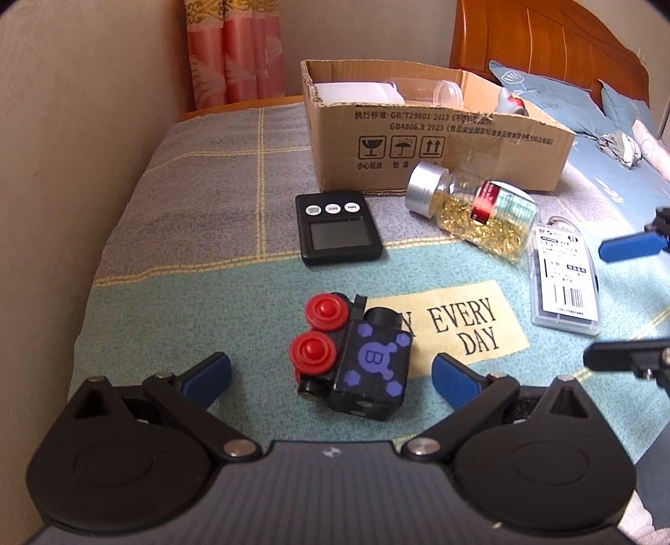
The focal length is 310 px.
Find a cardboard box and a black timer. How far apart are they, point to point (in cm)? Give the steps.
Cardboard box: pixel (524, 152), depth ~ 22.5 cm
Black timer: pixel (336, 224), depth ~ 21.4 cm
Gap in the image plane ~ 18.8 cm
Depth gap = 22.5 - 21.4 = 1.1 cm
Straight-line distance = sqrt(gap in the image plane**2 + depth gap**2) = sqrt(18.8**2 + 1.1**2) = 18.8 cm
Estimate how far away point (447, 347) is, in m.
0.161
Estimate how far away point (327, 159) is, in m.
0.217
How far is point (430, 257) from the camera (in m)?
0.206
